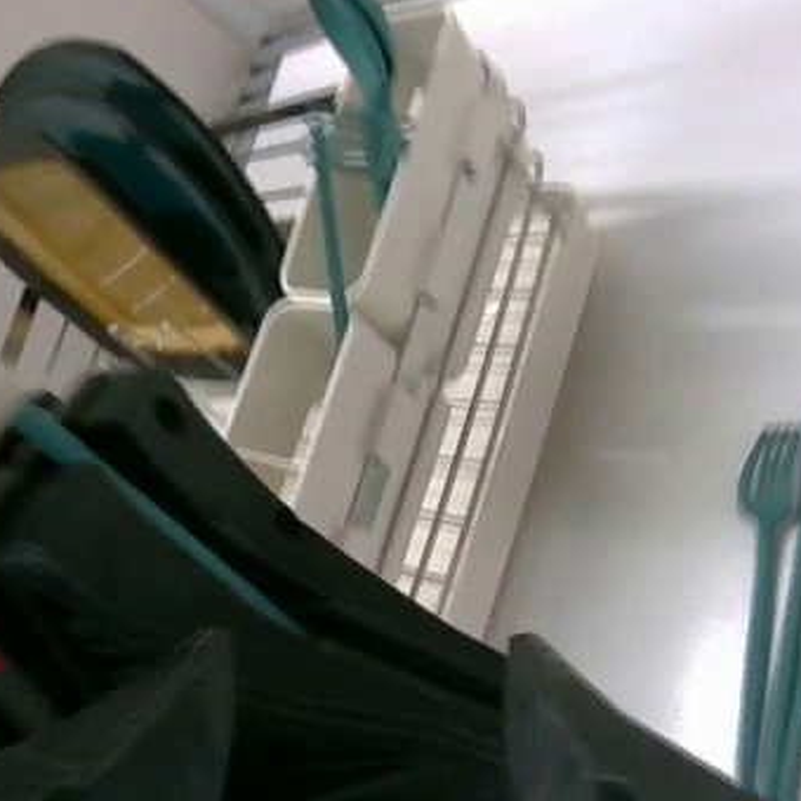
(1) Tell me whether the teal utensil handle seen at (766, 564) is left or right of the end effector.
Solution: right
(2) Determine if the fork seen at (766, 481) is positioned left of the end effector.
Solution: no
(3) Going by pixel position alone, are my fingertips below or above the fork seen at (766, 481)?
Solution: below
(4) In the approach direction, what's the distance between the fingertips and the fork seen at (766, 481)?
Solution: 19.5 cm
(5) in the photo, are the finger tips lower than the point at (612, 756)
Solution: no
